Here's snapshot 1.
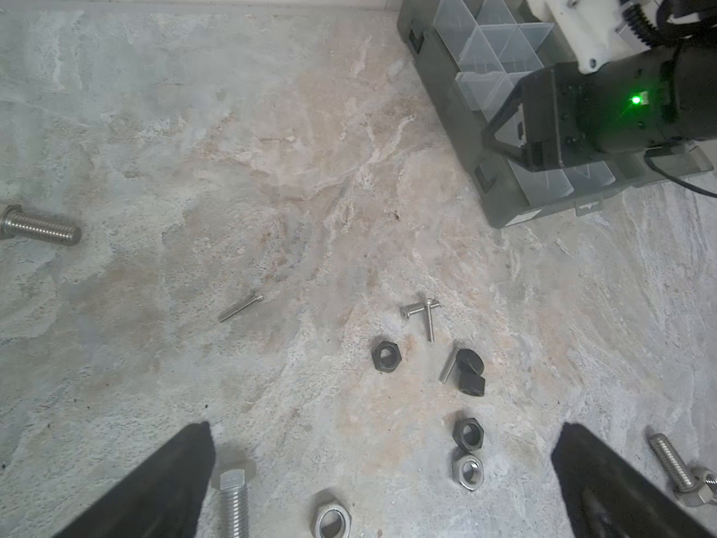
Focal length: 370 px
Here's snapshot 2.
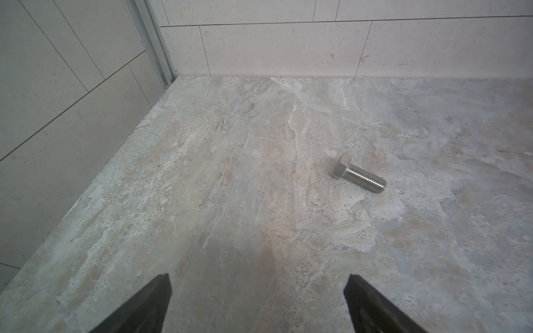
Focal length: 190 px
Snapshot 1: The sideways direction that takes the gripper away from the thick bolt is right.
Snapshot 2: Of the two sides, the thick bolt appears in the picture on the right.
